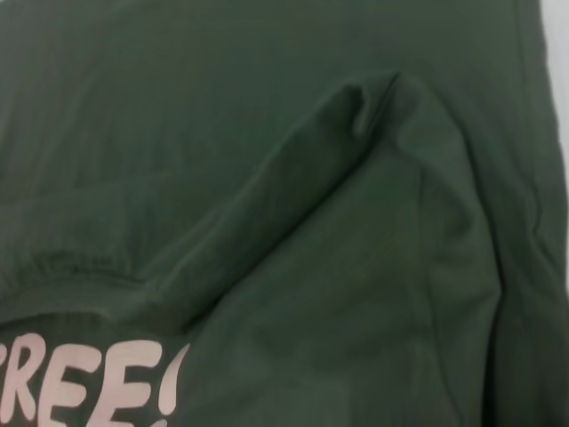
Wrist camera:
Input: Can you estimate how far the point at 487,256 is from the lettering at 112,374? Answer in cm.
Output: about 20.0 centimetres
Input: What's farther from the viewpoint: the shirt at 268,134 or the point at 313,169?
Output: the shirt at 268,134
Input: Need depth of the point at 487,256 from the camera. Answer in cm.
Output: about 22.3 centimetres
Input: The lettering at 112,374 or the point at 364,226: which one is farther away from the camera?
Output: the lettering at 112,374
